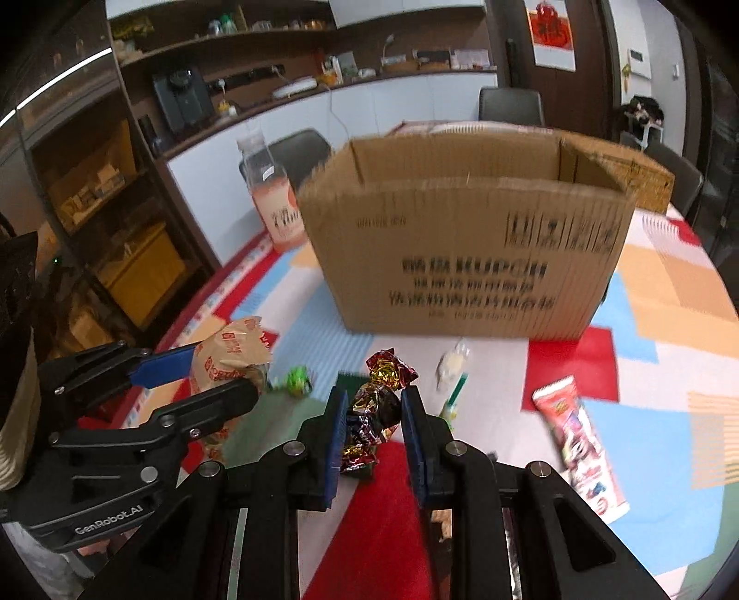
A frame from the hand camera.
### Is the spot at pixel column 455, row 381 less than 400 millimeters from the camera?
Yes

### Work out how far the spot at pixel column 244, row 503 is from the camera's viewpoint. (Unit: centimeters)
6 centimeters

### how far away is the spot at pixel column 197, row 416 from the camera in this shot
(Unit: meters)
0.09 meters

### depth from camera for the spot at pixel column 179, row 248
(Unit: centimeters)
93 centimeters

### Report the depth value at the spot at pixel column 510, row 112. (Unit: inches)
45 inches

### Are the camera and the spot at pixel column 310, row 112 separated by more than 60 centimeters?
Yes

